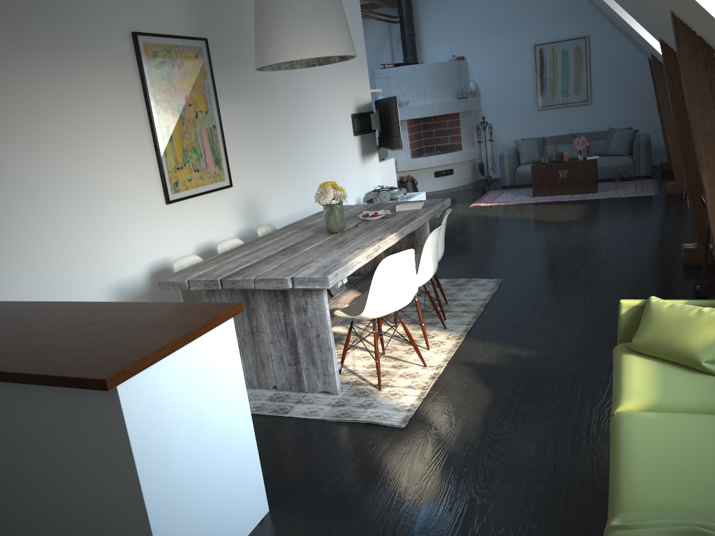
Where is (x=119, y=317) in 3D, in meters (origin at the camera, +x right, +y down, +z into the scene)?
(-0.95, 0.20, 2.47)

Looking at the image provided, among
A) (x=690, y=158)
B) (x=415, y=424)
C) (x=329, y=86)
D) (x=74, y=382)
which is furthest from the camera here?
(x=329, y=86)

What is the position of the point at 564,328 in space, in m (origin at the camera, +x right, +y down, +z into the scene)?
(1.40, 0.41, 4.19)

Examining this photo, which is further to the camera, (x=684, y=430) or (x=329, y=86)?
(x=329, y=86)

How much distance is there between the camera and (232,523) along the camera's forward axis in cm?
240

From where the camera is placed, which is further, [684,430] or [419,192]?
[419,192]

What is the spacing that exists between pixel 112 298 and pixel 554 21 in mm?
9925

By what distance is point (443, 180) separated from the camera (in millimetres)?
11703

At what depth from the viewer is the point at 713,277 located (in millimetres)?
4800

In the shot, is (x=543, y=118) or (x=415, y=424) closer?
(x=415, y=424)

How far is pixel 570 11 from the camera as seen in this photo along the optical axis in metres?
11.0

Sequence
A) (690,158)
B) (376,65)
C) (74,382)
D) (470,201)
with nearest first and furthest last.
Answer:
(74,382), (690,158), (470,201), (376,65)

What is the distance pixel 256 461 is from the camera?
2.55 m

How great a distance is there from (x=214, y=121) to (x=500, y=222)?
4285 mm

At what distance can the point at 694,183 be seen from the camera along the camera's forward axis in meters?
5.02

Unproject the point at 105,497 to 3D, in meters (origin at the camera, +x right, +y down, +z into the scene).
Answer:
(-0.84, 0.76, 2.06)

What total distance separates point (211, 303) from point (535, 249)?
4588 millimetres

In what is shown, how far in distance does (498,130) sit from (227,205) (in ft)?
26.8

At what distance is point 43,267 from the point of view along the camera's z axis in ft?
11.7

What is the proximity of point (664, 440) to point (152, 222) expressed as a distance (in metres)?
3.50

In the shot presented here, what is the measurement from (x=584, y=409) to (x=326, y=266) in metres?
1.53

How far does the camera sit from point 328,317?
3.51 m

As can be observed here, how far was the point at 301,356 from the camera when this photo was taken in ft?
12.0
